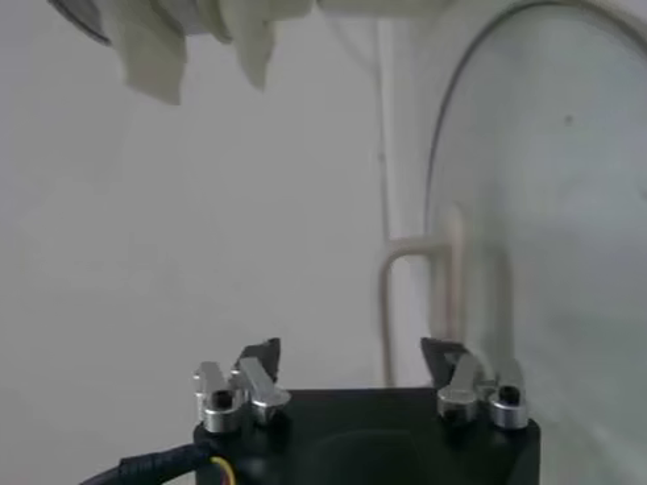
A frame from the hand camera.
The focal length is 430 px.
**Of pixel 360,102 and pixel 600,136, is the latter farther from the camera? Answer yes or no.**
No

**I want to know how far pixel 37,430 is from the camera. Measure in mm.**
605 millimeters

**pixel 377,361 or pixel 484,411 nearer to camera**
Pixel 484,411

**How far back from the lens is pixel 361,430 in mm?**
149 millimeters

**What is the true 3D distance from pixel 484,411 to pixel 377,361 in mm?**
449 millimeters

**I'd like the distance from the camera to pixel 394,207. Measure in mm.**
519 millimeters

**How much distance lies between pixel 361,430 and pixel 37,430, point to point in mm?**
649 millimeters

